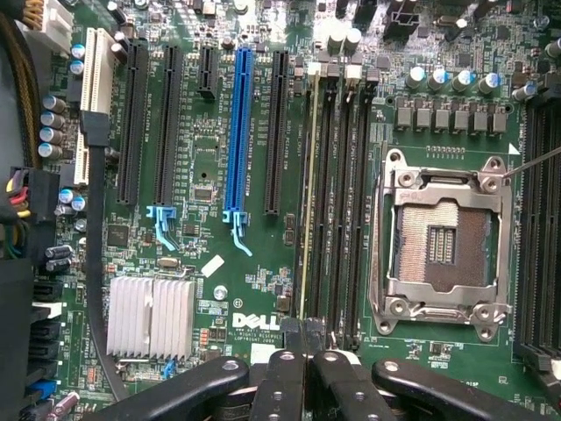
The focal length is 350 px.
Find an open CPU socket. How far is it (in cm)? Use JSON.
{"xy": [442, 242], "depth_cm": 19.1}
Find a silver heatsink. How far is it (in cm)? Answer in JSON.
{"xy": [150, 316], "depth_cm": 18.8}
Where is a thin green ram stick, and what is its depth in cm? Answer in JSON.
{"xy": [307, 201], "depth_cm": 19.2}
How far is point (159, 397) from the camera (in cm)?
8.4
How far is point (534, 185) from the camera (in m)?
0.190
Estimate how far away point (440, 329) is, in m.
0.191
